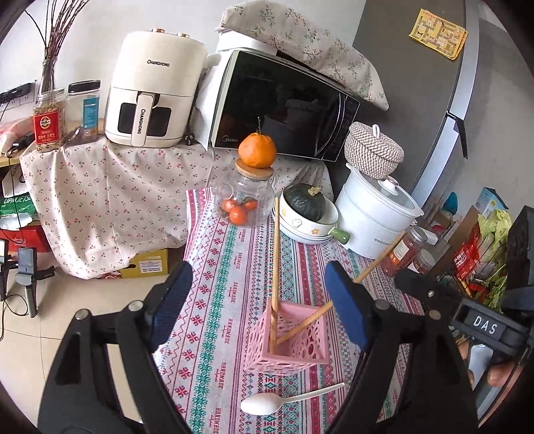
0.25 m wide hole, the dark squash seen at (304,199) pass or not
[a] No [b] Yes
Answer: b
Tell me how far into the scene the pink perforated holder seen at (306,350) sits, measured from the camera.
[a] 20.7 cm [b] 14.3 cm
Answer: a
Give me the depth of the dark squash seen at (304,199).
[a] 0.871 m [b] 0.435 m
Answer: b
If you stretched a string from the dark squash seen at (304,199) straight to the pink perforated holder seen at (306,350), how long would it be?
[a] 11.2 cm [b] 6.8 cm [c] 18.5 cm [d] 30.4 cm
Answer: d
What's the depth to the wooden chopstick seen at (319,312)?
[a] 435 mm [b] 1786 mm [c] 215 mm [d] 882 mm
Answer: c
